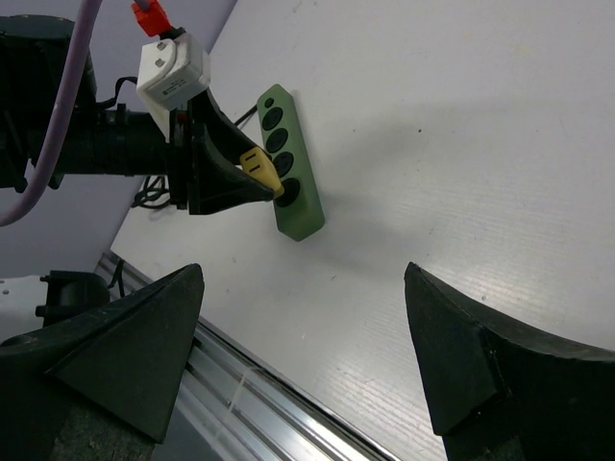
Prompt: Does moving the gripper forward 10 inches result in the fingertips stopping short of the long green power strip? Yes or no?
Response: no

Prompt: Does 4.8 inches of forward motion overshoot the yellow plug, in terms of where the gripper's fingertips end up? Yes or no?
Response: no

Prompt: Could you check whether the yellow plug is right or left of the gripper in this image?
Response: left

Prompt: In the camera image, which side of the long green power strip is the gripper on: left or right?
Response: right

